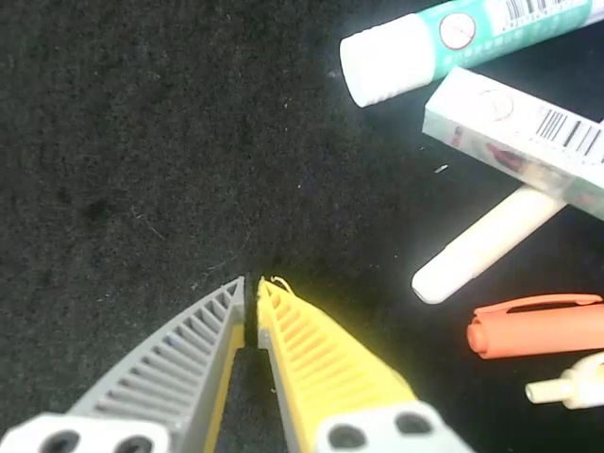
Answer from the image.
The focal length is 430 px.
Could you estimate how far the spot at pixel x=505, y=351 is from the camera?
About 13.4 cm.
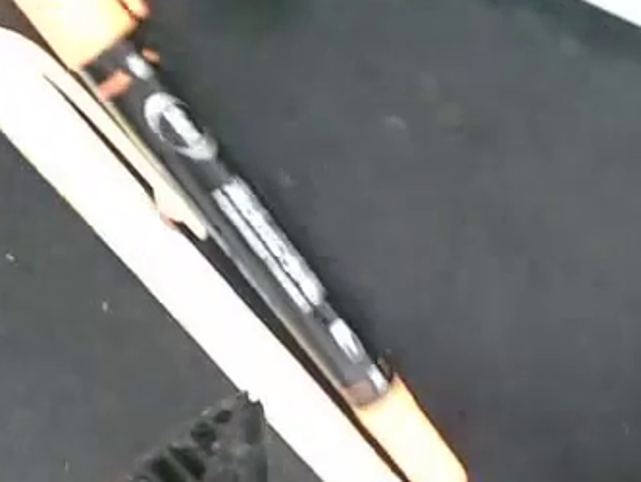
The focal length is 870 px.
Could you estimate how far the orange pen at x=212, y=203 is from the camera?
About 14.1 cm.
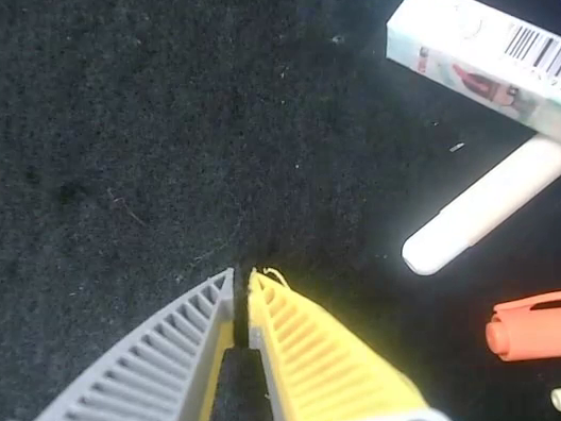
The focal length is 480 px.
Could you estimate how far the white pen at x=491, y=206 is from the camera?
About 14.0 cm.
